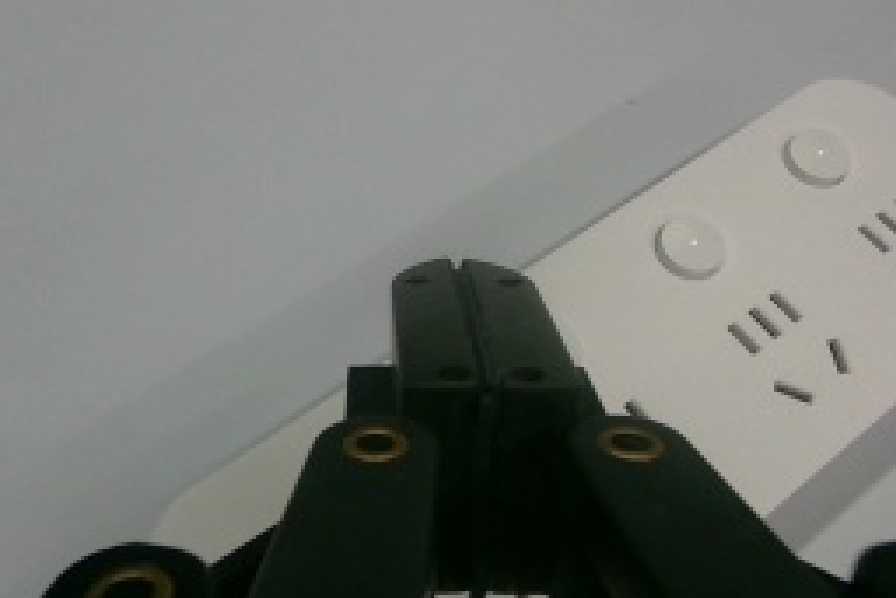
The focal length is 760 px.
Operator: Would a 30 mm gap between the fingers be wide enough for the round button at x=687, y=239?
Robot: Yes
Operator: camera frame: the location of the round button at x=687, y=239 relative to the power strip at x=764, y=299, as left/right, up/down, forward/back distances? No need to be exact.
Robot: 15 mm to the left, 13 mm up and 4 mm forward
